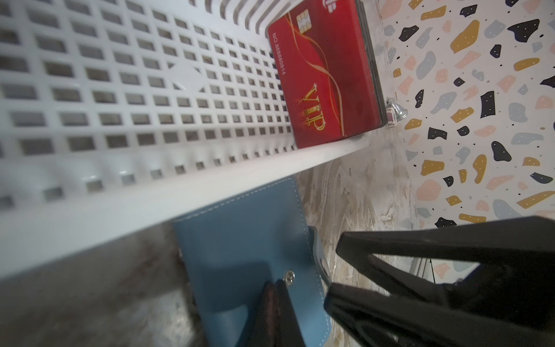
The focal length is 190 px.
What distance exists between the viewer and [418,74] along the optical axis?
20.93 inches

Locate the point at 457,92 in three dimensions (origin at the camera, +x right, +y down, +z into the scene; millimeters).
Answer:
(462, -211, 490)

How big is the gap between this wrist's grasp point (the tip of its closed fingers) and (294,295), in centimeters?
2.1

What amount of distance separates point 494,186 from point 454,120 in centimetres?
17.5

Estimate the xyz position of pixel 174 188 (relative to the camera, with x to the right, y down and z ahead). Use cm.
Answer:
(-2.3, 0.1, 4.6)

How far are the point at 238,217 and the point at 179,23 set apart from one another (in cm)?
9.5

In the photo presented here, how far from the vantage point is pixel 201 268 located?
3.01 inches

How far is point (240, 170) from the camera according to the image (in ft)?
0.197

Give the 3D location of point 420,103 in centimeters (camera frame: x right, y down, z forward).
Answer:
(40.5, -20.5, 53.8)

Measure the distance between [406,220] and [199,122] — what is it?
1.509ft

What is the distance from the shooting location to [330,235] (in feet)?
0.580

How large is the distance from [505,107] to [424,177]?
0.211m

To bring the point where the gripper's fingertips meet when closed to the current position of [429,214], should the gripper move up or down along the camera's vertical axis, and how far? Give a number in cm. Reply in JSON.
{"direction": "down", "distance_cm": 3.7}

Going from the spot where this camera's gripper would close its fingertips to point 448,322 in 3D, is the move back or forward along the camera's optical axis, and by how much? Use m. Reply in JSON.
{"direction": "back", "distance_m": 0.035}

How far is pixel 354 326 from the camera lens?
77mm

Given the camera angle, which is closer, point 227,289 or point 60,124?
point 60,124

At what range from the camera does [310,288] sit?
119mm

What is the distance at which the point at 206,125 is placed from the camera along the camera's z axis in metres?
0.098

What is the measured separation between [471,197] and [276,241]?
0.645m

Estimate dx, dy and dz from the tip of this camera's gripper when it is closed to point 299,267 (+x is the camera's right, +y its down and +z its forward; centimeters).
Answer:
(1.5, -0.4, 2.0)

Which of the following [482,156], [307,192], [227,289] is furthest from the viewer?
[482,156]

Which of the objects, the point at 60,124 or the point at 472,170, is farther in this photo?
the point at 472,170

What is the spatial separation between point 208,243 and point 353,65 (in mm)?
125

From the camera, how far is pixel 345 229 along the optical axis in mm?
199

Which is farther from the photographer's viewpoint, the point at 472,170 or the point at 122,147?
the point at 472,170

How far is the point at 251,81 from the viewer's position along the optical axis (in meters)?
0.127

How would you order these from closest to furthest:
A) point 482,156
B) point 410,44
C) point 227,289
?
point 227,289 → point 482,156 → point 410,44
